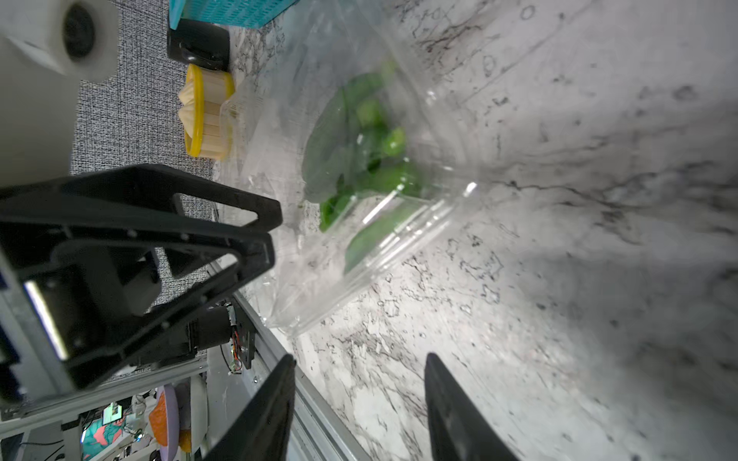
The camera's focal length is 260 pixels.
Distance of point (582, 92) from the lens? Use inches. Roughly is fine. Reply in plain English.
Looking through the camera, point (582, 92) is about 4 in away.
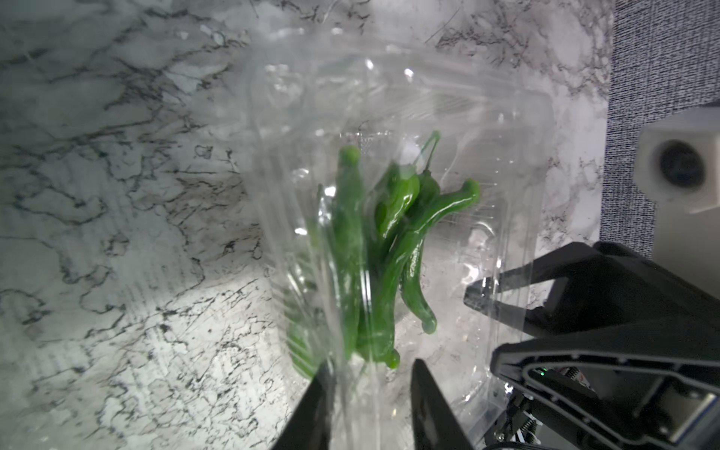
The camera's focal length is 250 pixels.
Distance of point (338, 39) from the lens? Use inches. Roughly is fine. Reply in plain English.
Looking through the camera, point (338, 39) is about 6 in away.
